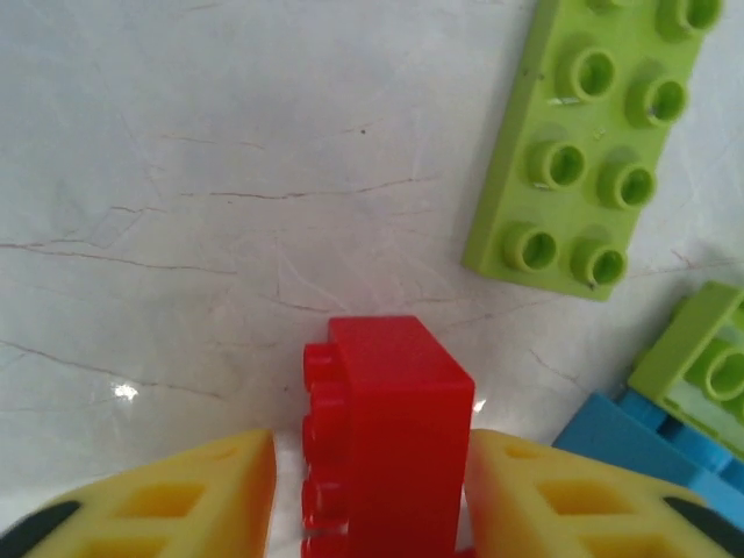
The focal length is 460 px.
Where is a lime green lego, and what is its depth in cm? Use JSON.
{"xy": [598, 99], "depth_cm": 8.2}
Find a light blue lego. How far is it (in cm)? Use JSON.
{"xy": [602, 433], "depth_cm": 10.6}
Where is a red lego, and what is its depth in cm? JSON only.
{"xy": [386, 427], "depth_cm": 6.9}
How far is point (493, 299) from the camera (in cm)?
10.2
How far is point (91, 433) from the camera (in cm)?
9.2
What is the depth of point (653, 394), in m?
0.103
